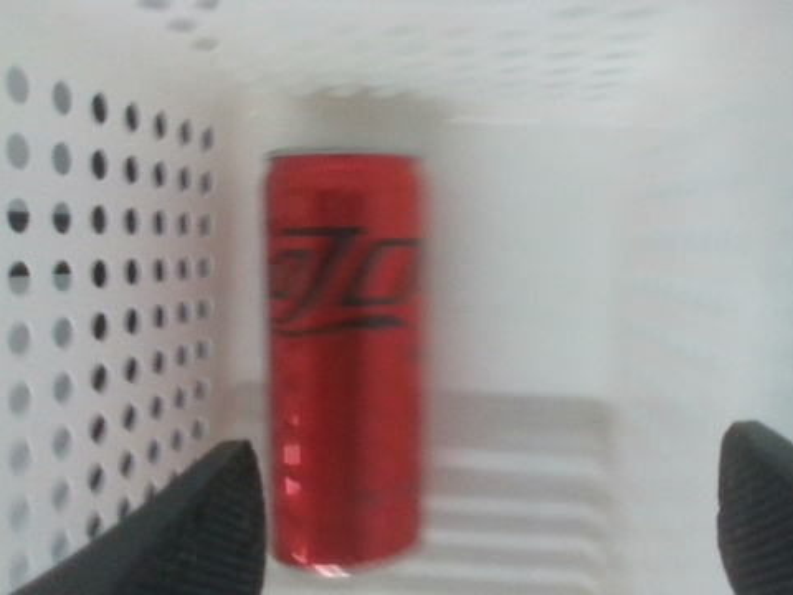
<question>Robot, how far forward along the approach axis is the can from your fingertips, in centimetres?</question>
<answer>11.2</answer>
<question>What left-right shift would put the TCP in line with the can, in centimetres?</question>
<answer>4.5 to the left</answer>
